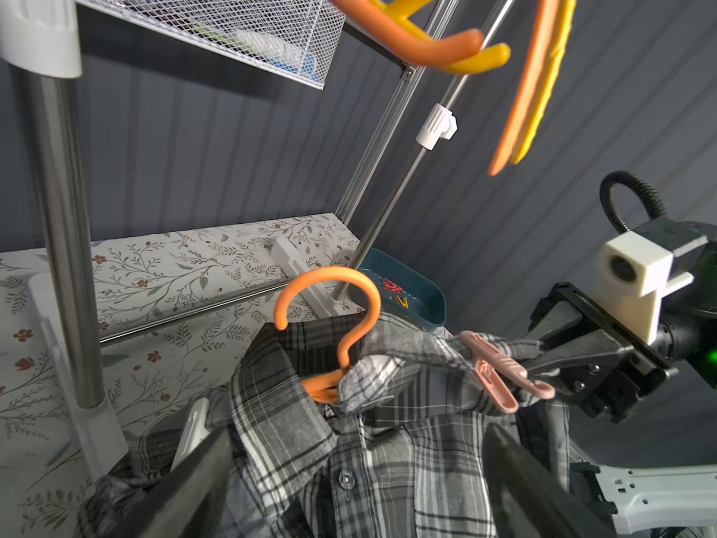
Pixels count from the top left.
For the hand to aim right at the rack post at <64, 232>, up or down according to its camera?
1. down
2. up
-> 2.
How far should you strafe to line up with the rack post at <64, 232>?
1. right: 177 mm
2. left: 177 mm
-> 2.
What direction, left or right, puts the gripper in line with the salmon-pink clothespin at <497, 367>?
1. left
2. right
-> 2.
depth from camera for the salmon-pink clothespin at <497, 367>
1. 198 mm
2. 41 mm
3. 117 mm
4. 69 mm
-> 1.
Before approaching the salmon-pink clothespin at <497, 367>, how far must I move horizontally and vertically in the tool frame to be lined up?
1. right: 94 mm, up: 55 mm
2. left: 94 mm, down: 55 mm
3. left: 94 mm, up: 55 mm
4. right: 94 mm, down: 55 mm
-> 4.
